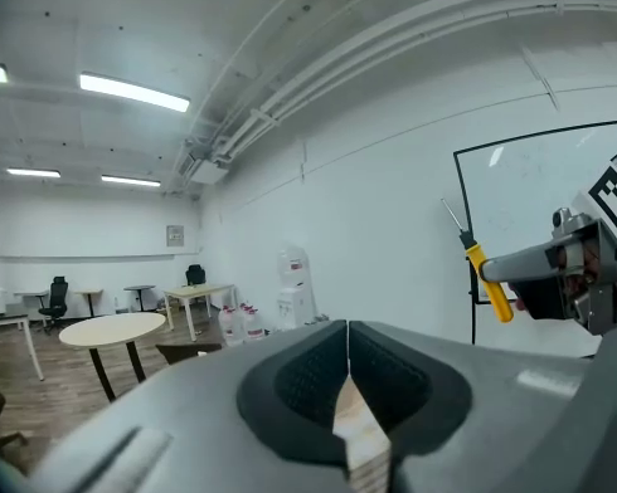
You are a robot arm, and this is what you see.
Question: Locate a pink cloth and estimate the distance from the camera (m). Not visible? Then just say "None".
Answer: None

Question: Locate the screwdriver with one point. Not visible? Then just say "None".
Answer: <495, 296>

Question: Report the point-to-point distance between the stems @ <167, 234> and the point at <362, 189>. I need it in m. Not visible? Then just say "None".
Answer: None

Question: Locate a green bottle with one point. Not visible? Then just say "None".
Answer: None

